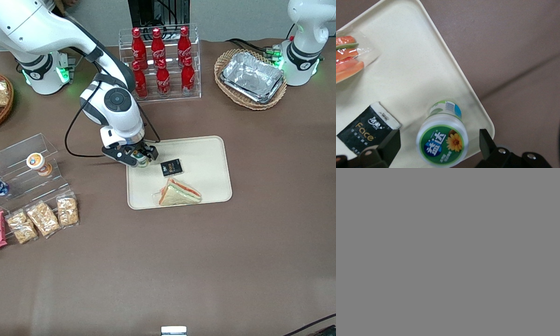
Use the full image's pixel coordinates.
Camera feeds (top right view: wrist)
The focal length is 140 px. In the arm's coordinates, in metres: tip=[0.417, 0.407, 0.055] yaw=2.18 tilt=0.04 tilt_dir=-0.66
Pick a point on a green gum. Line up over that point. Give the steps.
Green gum: pixel (442, 140)
Going straight down, the gripper lands at: (441, 130)
Error right in the image ~ 0.004 m
Error up in the image ~ 0.000 m
Image right, in the arm's axes = (cos(yaw), sin(yaw)) = (cos(2.18), sin(2.18)) = (-0.572, 0.820)
Image up, in the arm's axes = (-sin(yaw), cos(yaw)) = (-0.820, -0.572)
Move = error right * image right + error up * image up = 0.004 * (-0.572, 0.820) + 0.000 * (-0.820, -0.572) = (-0.002, 0.003) m
Goal = tip + move = (0.417, 0.407) + (-0.002, 0.003) = (0.415, 0.410) m
Distance to move = sqrt((-0.002)**2 + 0.003**2) = 0.004 m
Lined up already (within 0.02 m)? 0.004 < 0.02, so yes
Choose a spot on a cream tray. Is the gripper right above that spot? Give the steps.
Cream tray: pixel (413, 70)
Going straight down, the gripper lands at: (441, 130)
Error right in the image ~ -0.047 m
Error up in the image ~ 0.068 m
Image right, in the arm's axes = (cos(yaw), sin(yaw)) = (cos(2.18), sin(2.18)) = (-0.572, 0.820)
Image up, in the arm's axes = (-sin(yaw), cos(yaw)) = (-0.820, -0.572)
Move = error right * image right + error up * image up = -0.047 * (-0.572, 0.820) + 0.068 * (-0.820, -0.572) = (-0.029, -0.077) m
Goal = tip + move = (0.417, 0.407) + (-0.029, -0.077) = (0.388, 0.330) m
Distance to move = sqrt((-0.029)**2 + (-0.077)**2) = 0.082 m
Lined up (within 0.02 m)? 0.082 >= 0.02, so no
